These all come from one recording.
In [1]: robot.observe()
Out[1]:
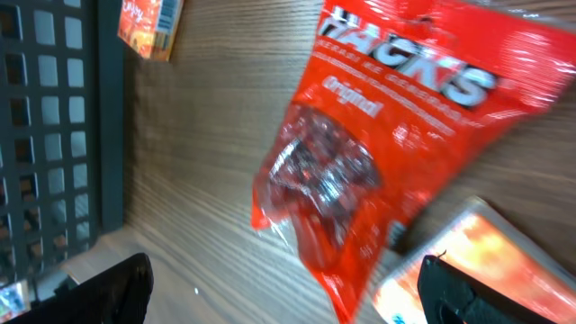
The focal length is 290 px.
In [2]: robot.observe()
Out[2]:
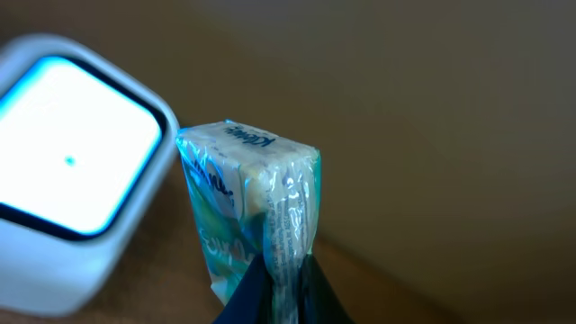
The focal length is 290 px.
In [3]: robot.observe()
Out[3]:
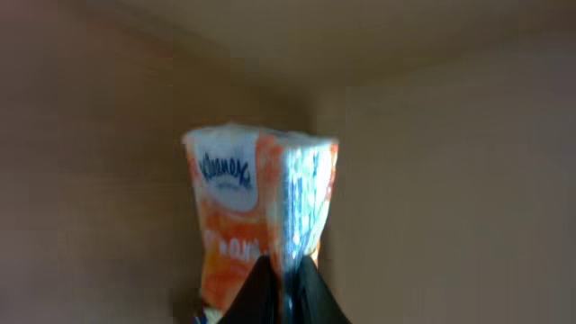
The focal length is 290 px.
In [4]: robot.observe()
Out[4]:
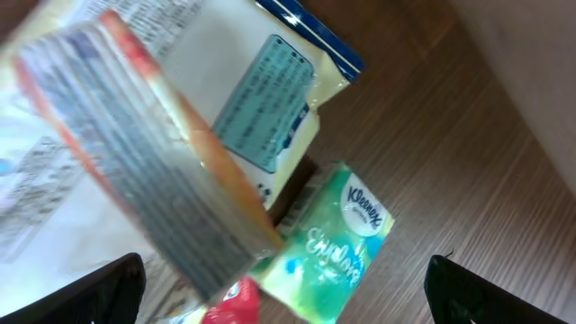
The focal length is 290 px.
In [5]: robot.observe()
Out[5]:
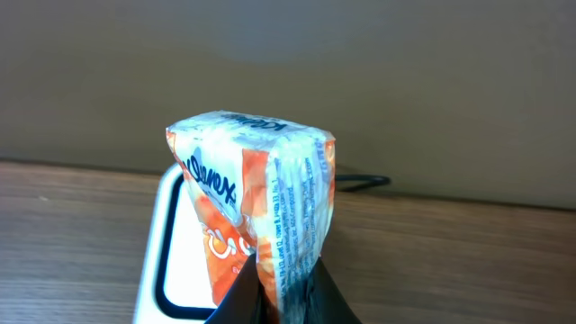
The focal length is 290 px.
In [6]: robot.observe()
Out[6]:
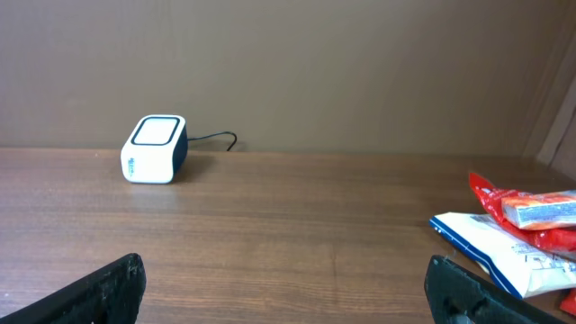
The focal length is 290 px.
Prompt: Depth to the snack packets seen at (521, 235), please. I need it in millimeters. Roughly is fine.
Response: 317

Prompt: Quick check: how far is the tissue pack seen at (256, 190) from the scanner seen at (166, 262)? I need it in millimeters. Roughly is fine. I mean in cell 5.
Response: 123

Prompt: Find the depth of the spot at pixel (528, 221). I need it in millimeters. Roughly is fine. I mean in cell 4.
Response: 247

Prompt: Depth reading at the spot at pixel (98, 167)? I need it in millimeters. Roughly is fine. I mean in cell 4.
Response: 69

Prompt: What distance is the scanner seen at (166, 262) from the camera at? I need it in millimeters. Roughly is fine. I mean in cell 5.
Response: 162

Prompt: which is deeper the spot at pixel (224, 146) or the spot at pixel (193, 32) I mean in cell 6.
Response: spot at pixel (224, 146)

